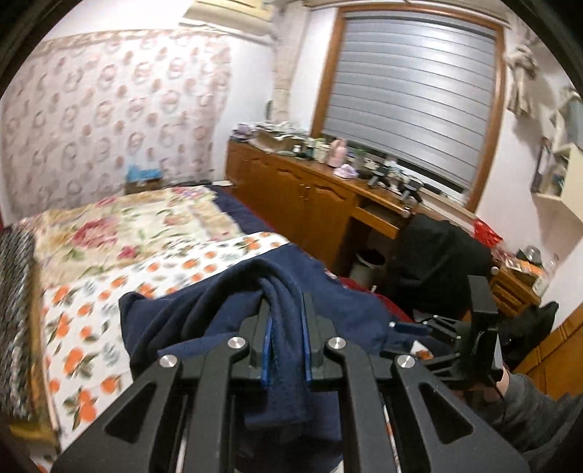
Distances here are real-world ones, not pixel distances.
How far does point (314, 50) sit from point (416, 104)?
43.35 inches

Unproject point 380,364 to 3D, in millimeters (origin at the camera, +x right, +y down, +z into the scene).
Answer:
(33, 45, 68)

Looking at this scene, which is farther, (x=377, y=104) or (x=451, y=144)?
(x=377, y=104)

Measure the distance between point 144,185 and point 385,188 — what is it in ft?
6.051

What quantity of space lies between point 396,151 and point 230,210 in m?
1.298

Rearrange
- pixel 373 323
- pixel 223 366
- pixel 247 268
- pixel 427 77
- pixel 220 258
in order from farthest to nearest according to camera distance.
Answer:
pixel 427 77 → pixel 220 258 → pixel 373 323 → pixel 247 268 → pixel 223 366

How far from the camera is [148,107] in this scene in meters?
1.348

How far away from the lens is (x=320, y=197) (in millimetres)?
1466

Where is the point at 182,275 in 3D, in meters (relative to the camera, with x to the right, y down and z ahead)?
(-0.184, 0.058, 0.350)

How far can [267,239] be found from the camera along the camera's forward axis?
50.7 centimetres

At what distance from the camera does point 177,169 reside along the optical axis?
1.825 meters

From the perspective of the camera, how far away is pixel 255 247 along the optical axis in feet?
1.540

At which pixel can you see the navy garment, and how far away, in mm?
(284,327), 96 mm

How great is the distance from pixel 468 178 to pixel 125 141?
266.8cm

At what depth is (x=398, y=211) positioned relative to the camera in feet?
3.707

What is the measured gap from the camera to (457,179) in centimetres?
121.8

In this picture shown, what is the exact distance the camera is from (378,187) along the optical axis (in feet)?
4.640

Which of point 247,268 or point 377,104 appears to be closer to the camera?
point 247,268
